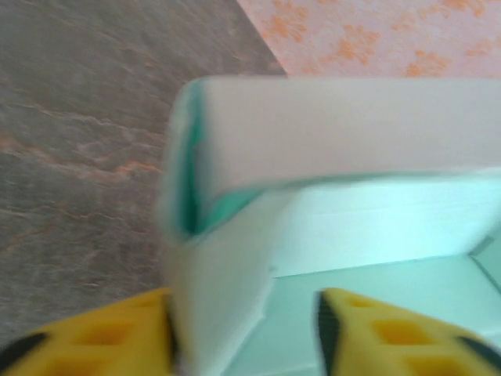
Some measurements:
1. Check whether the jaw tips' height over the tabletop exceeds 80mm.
Yep
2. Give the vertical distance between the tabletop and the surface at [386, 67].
Approximately 120mm
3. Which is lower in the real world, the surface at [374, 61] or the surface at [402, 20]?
The surface at [374, 61]
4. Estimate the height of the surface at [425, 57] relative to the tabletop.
Approximately 164mm
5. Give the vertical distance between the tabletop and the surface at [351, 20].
Approximately 105mm
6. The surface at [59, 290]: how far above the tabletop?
Approximately 0mm
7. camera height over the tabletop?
Approximately 210mm
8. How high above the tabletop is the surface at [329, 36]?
Approximately 74mm
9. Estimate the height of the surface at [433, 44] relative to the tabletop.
Approximately 176mm
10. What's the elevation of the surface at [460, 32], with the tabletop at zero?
Approximately 204mm
